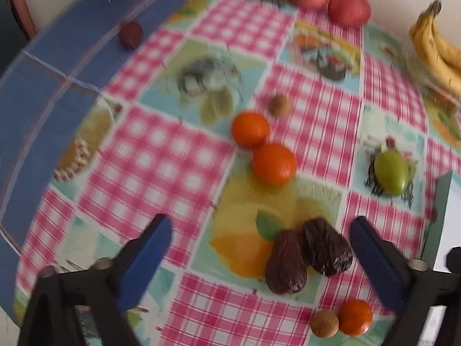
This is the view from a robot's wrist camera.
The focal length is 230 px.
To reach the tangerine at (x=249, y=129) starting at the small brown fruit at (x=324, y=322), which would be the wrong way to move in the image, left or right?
Right
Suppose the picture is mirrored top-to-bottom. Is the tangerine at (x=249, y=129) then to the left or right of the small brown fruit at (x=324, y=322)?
Left
